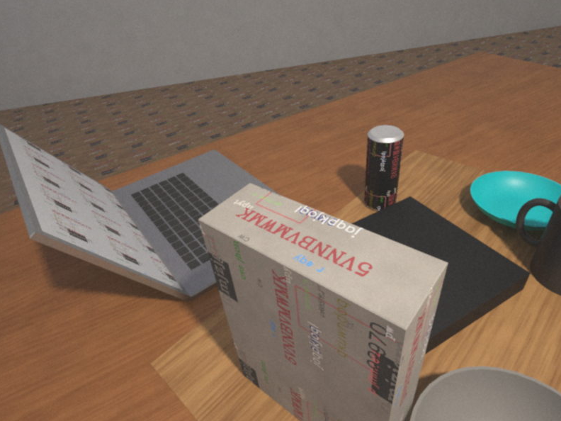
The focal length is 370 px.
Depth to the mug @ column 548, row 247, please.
About 45.8 cm
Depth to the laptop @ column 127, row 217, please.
About 64.1 cm
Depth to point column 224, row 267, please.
About 29.7 cm
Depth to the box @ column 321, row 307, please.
About 23.4 cm
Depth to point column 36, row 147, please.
About 61.2 cm
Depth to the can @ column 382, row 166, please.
About 57.2 cm
